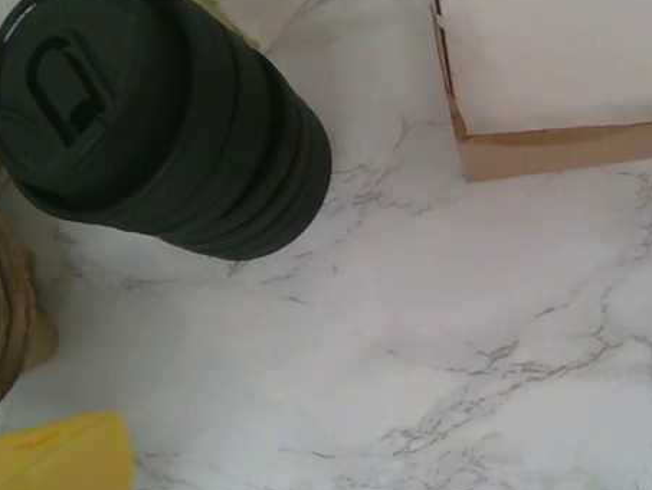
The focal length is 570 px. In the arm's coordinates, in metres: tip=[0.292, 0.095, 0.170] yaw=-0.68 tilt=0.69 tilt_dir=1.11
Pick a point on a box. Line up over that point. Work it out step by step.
Box: pixel (592, 140)
Where the gripper would land: (475, 394)
Offset right in the picture ≈ 0.050 m
Offset up in the picture ≈ 0.094 m
Picture right, in the arm's axes = (cos(yaw), sin(yaw)) = (cos(-0.68), sin(-0.68)) = (0.778, -0.629)
Picture up, in the arm's axes = (-sin(yaw), cos(yaw)) = (0.629, 0.778)
Move = offset right * picture right + offset up * picture up = 0.050 * (0.778, -0.629) + 0.094 * (0.629, 0.778) = (0.098, 0.042) m
Goal = tip + move = (0.292, 0.095) + (0.098, 0.042) = (0.390, 0.137) m
Distance to move = sqrt(0.098^2 + 0.042^2) = 0.107 m
Lined up to begin with (within 0.02 m)? 0.107 >= 0.02, so no
